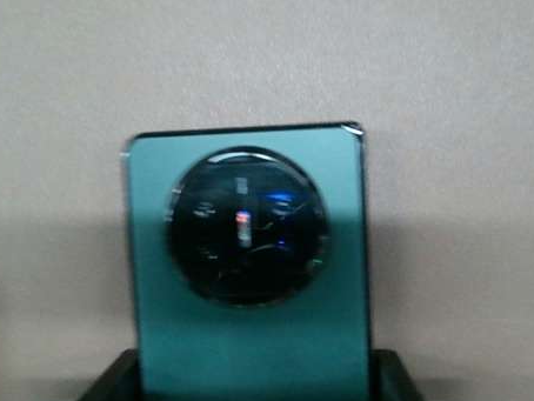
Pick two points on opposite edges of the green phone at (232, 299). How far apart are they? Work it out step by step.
True size ≈ 6.7 cm
Opposite edges: (135, 303), (367, 295)
Size in the image = √((367 − 135)² + (303 − 295)²) = 232 px
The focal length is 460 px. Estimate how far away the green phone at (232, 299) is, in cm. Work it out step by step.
Depth = focal length × true size / size in the image = 460 × 6.7 / 232 = 13.3 cm
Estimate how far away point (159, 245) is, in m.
0.131
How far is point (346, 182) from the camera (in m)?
0.128
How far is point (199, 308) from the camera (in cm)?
13.2
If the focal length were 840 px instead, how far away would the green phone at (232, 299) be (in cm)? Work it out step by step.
Depth = focal length × true size / size in the image = 840 × 6.7 / 232 = 24.3 cm
